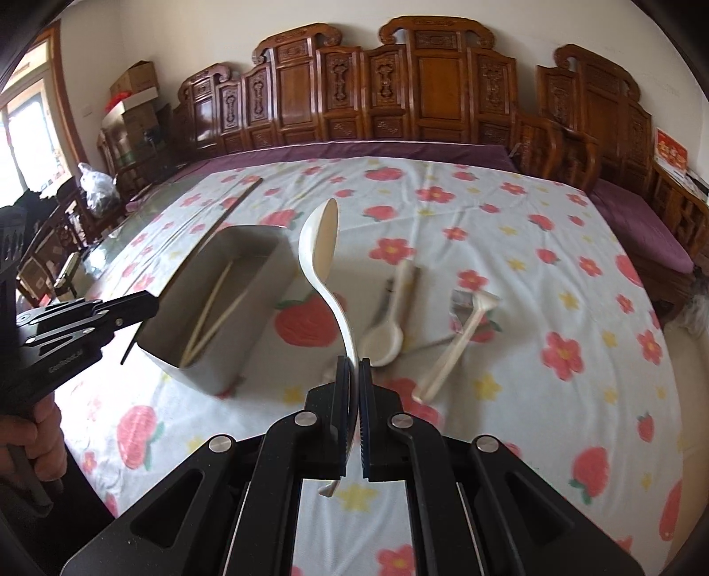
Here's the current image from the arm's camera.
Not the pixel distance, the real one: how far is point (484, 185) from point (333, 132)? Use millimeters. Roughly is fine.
982
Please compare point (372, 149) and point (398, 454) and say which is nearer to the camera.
point (398, 454)
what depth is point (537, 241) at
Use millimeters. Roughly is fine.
335
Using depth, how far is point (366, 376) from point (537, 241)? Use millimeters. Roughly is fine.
374
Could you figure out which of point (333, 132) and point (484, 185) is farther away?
point (333, 132)
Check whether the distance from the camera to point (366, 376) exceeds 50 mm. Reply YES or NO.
YES
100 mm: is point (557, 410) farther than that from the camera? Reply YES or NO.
YES
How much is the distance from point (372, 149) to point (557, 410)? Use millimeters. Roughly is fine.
1066
